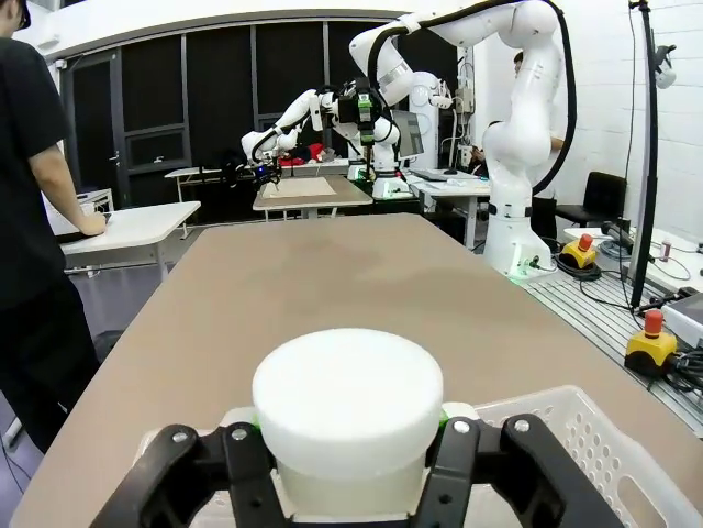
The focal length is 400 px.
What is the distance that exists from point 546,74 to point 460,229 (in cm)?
219.4

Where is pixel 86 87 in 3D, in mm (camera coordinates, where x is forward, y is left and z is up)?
(3880, 3367, 2351)

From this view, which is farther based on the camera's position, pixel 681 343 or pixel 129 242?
pixel 129 242

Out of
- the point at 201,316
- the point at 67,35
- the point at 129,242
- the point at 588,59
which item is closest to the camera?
the point at 201,316

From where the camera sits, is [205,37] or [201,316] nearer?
[201,316]

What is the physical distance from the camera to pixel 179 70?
412.6 centimetres

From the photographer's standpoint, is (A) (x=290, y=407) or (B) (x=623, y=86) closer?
(A) (x=290, y=407)

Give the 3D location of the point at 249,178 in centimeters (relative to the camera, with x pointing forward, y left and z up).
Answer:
(438.1, 115.1, 106.9)

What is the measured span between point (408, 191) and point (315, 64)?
128.73 inches

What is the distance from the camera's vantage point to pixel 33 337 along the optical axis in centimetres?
82.2

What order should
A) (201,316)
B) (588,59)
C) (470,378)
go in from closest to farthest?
(470,378), (201,316), (588,59)

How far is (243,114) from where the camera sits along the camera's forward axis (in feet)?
14.795

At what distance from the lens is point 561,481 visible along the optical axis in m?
0.075

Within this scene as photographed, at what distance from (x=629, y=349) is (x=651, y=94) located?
0.481 meters

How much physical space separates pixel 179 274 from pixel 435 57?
201.91 inches

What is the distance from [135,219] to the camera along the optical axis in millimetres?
1256

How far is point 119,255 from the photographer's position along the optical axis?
3.524 ft

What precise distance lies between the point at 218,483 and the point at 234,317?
440 millimetres

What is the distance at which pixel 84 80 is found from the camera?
12.584 ft

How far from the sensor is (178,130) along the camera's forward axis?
440.6 centimetres

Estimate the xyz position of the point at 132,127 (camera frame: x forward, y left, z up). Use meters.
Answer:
(4.251, 2.741, 1.821)

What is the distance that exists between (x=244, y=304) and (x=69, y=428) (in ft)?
1.024

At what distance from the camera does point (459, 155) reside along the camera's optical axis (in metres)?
4.765
